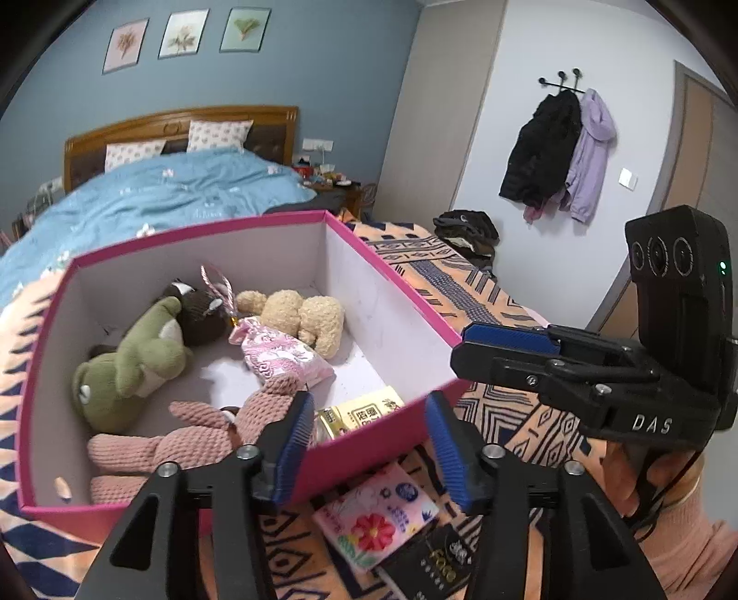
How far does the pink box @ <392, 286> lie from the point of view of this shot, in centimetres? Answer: 23.3 centimetres.
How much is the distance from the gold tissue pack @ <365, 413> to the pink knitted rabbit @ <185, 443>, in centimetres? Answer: 14.1 centimetres.
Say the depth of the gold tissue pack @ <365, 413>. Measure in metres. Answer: 0.225 metres.
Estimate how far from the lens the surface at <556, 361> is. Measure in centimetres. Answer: 10.0 centimetres.
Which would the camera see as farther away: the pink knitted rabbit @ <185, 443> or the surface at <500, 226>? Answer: The surface at <500, 226>.
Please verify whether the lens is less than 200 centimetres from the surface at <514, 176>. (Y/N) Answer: Y.
